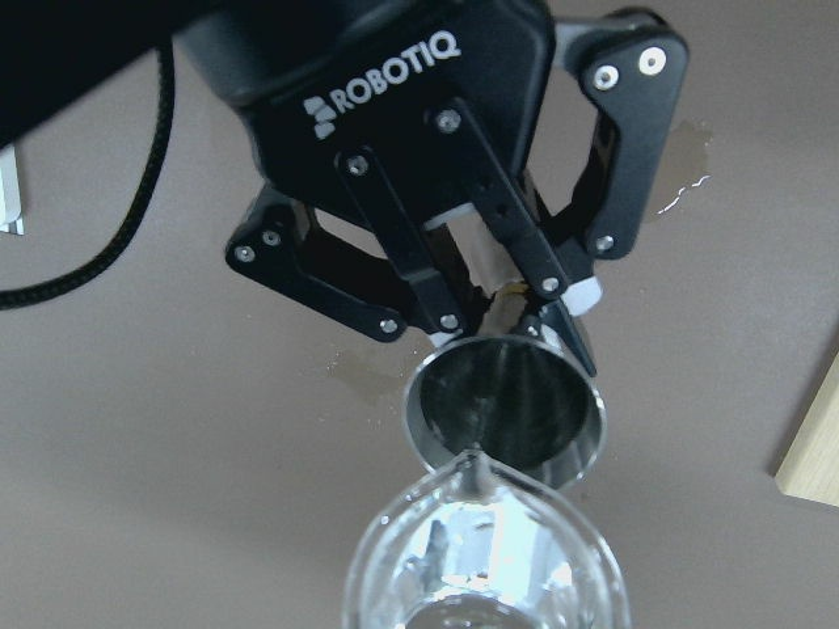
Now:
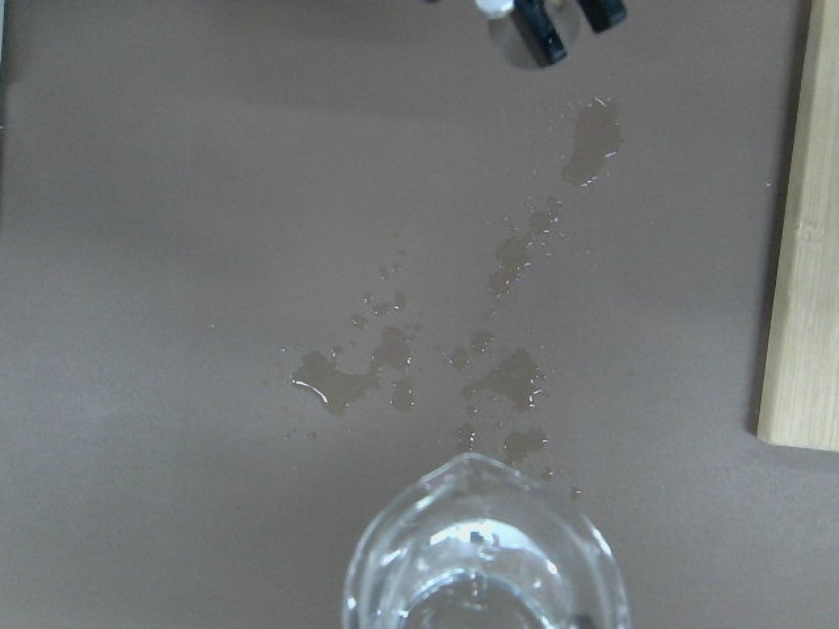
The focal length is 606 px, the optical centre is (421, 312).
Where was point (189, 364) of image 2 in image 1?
[228, 348]
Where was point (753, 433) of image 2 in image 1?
[772, 475]
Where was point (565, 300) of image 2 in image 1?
[608, 335]
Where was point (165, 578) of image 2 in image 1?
[218, 510]
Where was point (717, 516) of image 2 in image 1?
[716, 534]
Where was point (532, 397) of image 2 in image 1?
hidden
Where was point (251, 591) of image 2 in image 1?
[290, 529]
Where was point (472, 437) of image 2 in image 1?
hidden
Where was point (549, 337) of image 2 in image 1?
hidden
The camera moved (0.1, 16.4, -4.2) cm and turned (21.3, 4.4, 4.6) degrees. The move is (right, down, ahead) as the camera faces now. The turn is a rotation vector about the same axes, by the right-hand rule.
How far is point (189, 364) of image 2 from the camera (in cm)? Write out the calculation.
Same point in image 1: (228, 348)
Lens distortion: small
Without the rotation = (228, 348) rotated by (-21.3, -4.4, -4.6) degrees = (165, 616)
Disparity in y = 616 - 364 = 252 px
Pixels from centre = 616 - 312 = 304 px
Depth = (focal length * move down - pixels from centre * move ahead) / disparity = (606 * 16.4 - 304 * (-4.2)) / 252 = (9938.4 - (-1276.8)) / 252 = 11215.2 / 252 = 44.5 cm
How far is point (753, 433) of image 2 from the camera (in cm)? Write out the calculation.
Same point in image 1: (772, 475)
Lens distortion: small
Without the rotation = (772, 475) rotated by (-21.3, -4.4, -4.6) degrees = (791, 708)
Disparity in y = 708 - 433 = 275 px
Pixels from centre = 708 - 312 = 396 px
Depth = (focal length * move down - pixels from centre * move ahead) / disparity = (606 * 16.4 - 396 * (-4.2)) / 275 = (9938.4 - (-1663.2)) / 275 = 11601.6 / 275 = 42.2 cm
